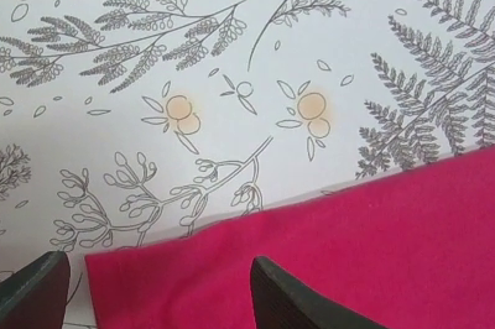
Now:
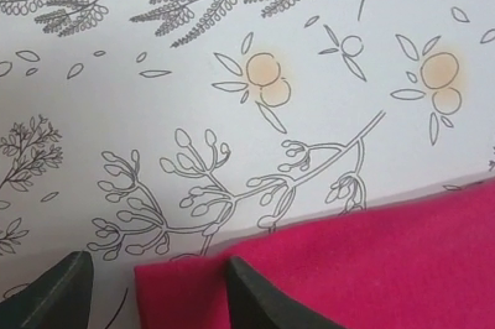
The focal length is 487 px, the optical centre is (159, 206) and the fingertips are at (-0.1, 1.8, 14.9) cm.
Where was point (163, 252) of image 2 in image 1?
[108, 245]
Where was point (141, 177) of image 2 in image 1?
[90, 188]
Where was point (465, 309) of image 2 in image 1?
[345, 288]
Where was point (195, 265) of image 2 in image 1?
[131, 255]
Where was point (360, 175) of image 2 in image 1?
[257, 184]
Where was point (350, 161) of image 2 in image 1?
[248, 174]
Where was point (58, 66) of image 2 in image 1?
[27, 108]
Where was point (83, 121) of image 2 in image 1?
[46, 148]
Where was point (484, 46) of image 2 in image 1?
[343, 87]
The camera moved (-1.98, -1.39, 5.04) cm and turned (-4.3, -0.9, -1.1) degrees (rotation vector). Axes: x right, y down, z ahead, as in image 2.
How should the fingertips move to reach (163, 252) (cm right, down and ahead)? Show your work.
Match in image 1: (108, 245)
Lens distortion: small
With the camera's turn undone = (108, 245) rotated by (4.3, 0.9, 1.1) degrees = (115, 207)
Shift in x = 115 − 163 = -48 px
Pixels from centre = 115 − 159 = -44 px
Depth = (focal length × move right − pixels from centre × move ahead) / shift = (487 × (-1.98) − (-44) × 5.04) / (-48) = (-964.26 − (-221.76)) / (-48) = -742.5 / (-48) = 15.5 cm
Right of the camera = (x − centre x) × depth / focal length = (163 − 159) × 15.5 / 487 = 0.1 cm
Down from the camera = (y − centre y) × depth / focal length = (252 − 206) × 15.5 / 487 = 1.5 cm
Offset = (right, down, depth) − fingertips = (0.1, 1.5, 15.5) − (-0.1, 1.8, 14.9) = (0.2, -0.3, 0.6) cm
Between the fingers? maybe
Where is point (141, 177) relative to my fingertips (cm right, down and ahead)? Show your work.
Match in image 1: (90, 188)
Lens distortion: small
With the camera's turn undone = (90, 188) rotated by (4.3, 0.9, 1.1) degrees = (98, 150)
Shift in x = 98 − 141 = -43 px
Pixels from centre = 98 − 159 = -61 px
Depth = (focal length × move right − pixels from centre × move ahead) / shift = (487 × (-1.98) − (-61) × 5.04) / (-43) = (-964.26 − (-307.44)) / (-43) = -656.82 / (-43) = 15.3 cm
Right of the camera = (x − centre x) × depth / focal length = (141 − 159) × 15.3 / 487 = -0.6 cm
Down from the camera = (y − centre y) × depth / focal length = (177 − 206) × 15.3 / 487 = -0.9 cm
Offset = (right, down, depth) − fingertips = (-0.6, -0.9, 15.3) − (-0.1, 1.8, 14.9) = (-0.5, -2.7, 0.4) cm
Between the fingers? no
